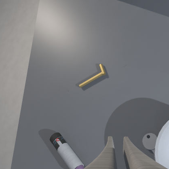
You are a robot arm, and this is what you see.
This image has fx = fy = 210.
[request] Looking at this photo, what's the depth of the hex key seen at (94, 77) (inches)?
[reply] approx. 12.5 inches
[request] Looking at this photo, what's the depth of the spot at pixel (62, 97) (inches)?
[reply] approx. 13.5 inches
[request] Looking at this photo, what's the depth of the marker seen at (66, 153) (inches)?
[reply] approx. 11.1 inches
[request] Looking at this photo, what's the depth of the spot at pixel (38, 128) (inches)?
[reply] approx. 13.7 inches
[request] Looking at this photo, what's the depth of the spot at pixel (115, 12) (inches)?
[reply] approx. 13.7 inches
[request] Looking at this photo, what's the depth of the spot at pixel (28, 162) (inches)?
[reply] approx. 13.2 inches
